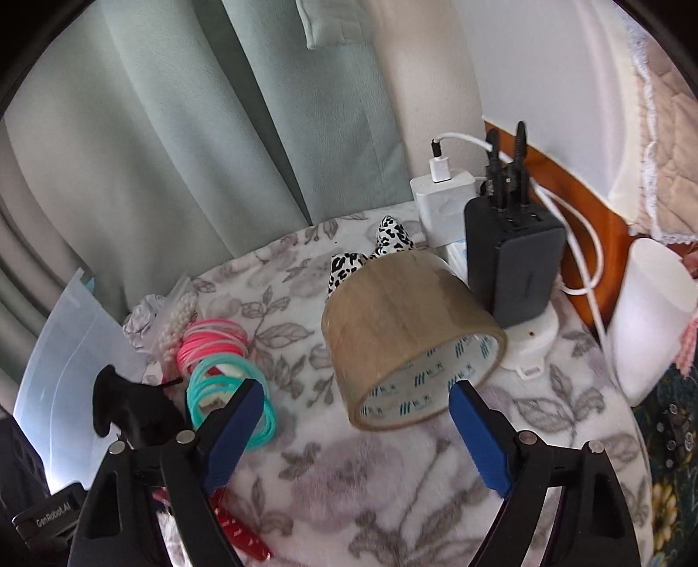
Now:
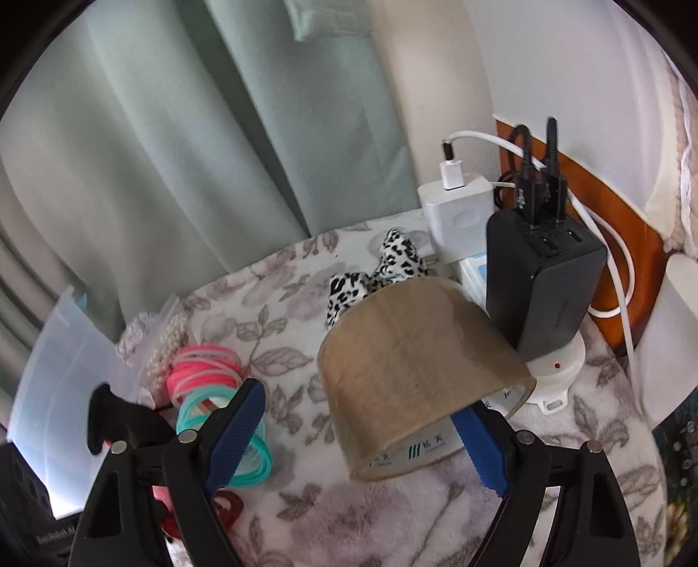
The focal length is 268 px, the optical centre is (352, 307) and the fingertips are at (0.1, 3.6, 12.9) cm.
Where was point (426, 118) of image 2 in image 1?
[421, 119]
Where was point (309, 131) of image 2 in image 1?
[314, 128]
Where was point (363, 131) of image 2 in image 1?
[363, 130]
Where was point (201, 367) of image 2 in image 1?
[210, 338]
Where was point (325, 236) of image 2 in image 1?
[326, 224]
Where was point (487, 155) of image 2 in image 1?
[474, 154]
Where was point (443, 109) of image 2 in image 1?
[436, 112]
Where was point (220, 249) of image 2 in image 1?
[228, 236]
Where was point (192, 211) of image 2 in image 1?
[203, 200]
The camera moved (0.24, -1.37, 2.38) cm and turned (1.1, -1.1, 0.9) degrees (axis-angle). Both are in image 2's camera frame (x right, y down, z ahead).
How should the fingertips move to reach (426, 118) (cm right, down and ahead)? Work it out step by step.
Same point in image 1: (421, 119)
Lens distortion: too large to triangulate
Estimated depth ≈ 21.1 cm
Right of the camera ≈ 7.4 cm
Down from the camera ≈ -18.9 cm
From the fingertips = (right, down, depth) - fingertips = (7.4, -18.9, 21.1) - (0.1, 3.6, 12.9) = (7.3, -22.5, 8.2) cm
Would closing now pinch that exact spot? no
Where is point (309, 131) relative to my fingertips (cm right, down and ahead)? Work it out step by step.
Same point in image 1: (314, 128)
Lens distortion: too large to triangulate
Estimated depth ≈ 19.4 cm
Right of the camera ≈ -3.7 cm
Down from the camera ≈ -15.3 cm
From the fingertips = (right, down, depth) - fingertips = (-3.7, -15.3, 19.4) - (0.1, 3.6, 12.9) = (-3.8, -18.9, 6.5) cm
Would closing now pinch that exact spot? no
